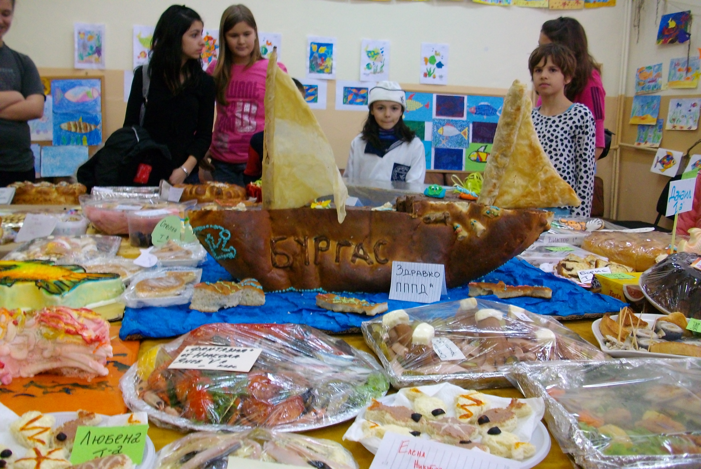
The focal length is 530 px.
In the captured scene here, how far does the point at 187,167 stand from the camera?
381 cm

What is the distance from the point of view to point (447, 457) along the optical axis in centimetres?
97

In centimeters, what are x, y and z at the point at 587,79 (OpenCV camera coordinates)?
(167, -109, 371)

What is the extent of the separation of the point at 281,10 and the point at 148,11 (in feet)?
4.20

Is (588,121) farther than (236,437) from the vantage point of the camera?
Yes

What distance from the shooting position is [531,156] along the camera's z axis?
2.17 metres

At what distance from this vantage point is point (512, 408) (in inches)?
44.6

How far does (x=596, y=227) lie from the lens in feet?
10.5

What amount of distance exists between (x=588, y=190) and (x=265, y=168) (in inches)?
95.5

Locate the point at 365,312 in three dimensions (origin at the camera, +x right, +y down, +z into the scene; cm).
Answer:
(5, 26, 179)

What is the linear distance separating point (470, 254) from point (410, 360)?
0.78 metres

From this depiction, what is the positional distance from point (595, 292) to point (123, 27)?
4886 millimetres

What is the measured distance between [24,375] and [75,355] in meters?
0.14

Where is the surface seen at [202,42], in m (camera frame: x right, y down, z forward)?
(-1.02, -1.33, 3.63)

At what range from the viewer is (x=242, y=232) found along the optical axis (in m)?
1.91

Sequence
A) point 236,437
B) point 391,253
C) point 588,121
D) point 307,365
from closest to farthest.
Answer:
point 236,437 < point 307,365 < point 391,253 < point 588,121

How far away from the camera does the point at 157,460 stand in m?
0.98

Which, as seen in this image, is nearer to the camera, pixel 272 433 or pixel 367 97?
pixel 272 433

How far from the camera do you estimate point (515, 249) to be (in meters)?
2.06

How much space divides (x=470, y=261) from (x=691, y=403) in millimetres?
993

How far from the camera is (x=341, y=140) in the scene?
5.72 meters

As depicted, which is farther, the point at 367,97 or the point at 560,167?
the point at 367,97

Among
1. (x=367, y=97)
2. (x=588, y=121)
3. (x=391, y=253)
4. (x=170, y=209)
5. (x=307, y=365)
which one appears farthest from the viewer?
(x=367, y=97)
